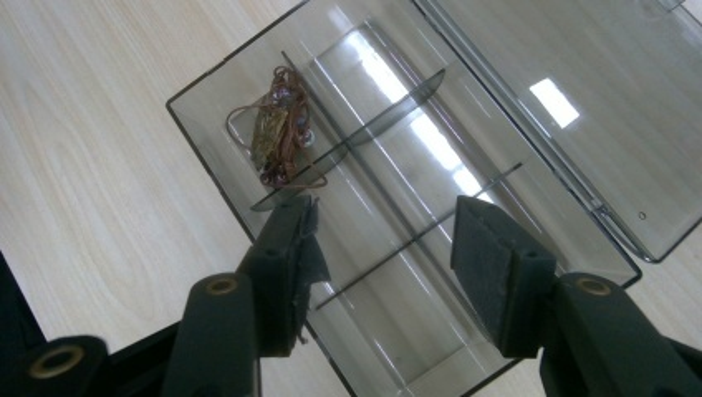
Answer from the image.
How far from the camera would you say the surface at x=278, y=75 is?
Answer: Its depth is about 193 millimeters.
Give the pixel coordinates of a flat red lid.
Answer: No flat red lid in view, so I can't say.
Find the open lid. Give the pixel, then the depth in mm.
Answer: x=580, y=106, 193 millimeters
